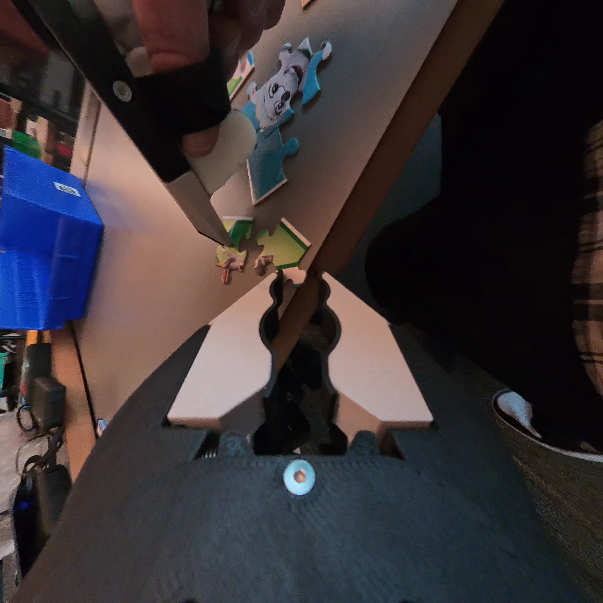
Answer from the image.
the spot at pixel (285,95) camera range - 0.162 meters
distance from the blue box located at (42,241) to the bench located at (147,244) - 0.490 meters
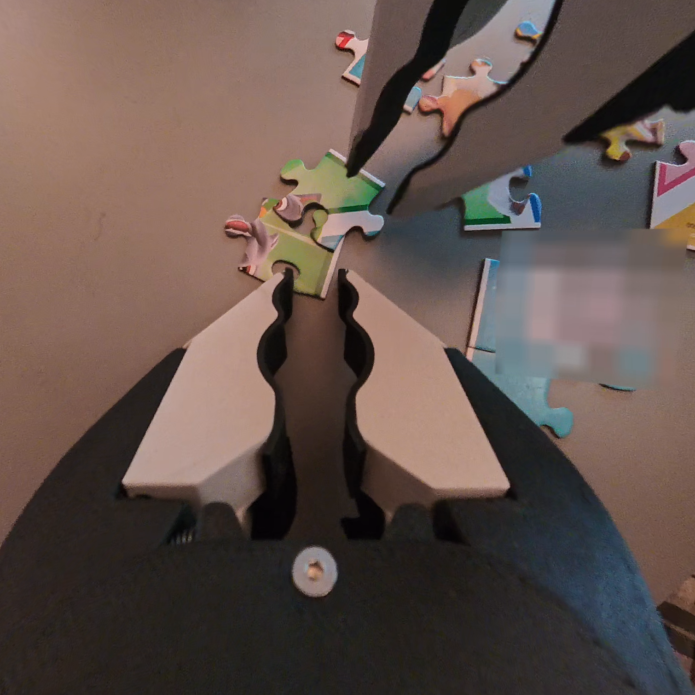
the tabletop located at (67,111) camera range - 0.151 meters
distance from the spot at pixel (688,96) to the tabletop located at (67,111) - 0.219 meters
